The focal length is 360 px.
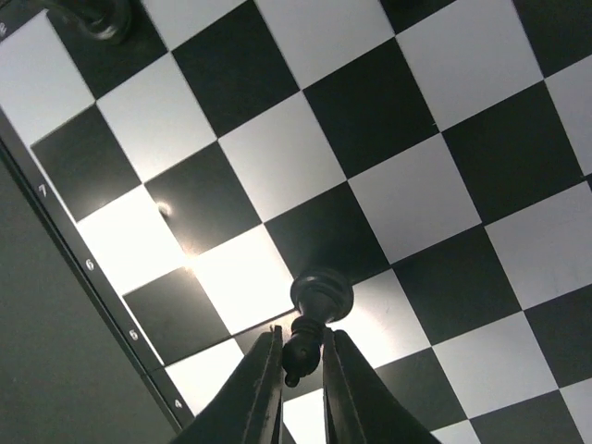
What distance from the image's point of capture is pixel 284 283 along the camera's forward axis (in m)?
0.13

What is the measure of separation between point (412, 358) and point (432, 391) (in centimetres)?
1.5

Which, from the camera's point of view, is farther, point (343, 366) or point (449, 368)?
point (449, 368)

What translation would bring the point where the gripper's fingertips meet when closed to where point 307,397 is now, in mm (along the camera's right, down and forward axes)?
(3, 32, 39)

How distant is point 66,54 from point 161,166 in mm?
49

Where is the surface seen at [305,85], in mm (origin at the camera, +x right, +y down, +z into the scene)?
(4, -43, 112)

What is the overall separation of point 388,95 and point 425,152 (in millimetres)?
20

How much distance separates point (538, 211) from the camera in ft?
0.36

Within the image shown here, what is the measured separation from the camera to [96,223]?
0.13m

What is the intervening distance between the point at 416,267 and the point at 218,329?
7.4cm

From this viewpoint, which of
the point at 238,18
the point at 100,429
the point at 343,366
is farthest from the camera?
the point at 100,429

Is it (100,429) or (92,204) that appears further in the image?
(100,429)

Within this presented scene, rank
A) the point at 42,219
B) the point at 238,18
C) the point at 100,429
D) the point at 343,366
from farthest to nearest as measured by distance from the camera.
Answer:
1. the point at 100,429
2. the point at 42,219
3. the point at 238,18
4. the point at 343,366

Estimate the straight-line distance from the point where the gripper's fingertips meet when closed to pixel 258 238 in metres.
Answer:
0.04

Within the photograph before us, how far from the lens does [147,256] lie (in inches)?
5.18

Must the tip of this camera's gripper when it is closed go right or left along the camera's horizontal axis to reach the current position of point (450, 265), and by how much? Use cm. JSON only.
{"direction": "right", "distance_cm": 4.9}

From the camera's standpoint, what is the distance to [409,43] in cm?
10.6

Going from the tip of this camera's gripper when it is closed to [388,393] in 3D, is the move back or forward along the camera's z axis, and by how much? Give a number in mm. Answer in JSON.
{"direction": "back", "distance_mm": 35}

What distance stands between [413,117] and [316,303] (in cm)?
6.4

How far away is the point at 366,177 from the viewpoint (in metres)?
0.12

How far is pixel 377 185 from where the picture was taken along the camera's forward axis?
11.5 cm

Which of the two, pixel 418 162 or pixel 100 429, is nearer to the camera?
pixel 418 162

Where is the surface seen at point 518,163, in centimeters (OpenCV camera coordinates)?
(6.8, -1.8, 10.9)

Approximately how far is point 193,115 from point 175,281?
0.06m

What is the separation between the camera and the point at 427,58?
0.11 metres

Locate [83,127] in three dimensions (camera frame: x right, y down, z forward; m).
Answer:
(-0.072, -0.033, 0.124)

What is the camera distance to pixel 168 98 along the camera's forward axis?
11.8cm
